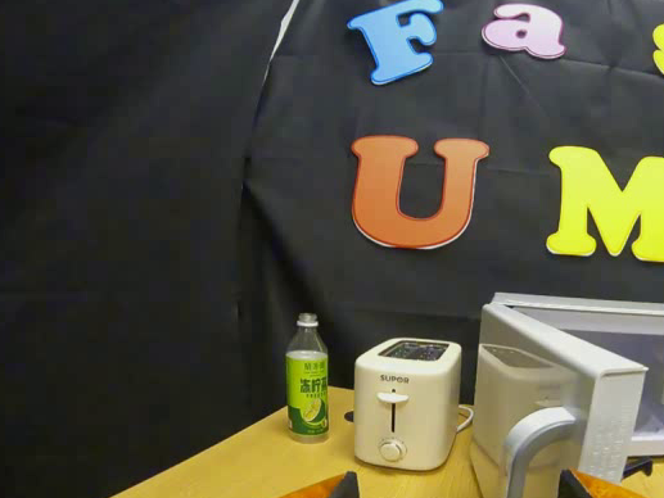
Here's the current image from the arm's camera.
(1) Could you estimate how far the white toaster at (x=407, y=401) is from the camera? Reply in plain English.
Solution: It's about 17.1 inches away.
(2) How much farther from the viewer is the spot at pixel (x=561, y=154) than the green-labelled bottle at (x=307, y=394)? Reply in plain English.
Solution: Around 8.9 inches deeper.
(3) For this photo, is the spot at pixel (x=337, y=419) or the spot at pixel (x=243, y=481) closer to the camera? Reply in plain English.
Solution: The spot at pixel (x=243, y=481) is closer.
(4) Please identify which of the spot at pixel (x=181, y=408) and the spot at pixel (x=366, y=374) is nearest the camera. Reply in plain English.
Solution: The closer one is the spot at pixel (x=366, y=374).
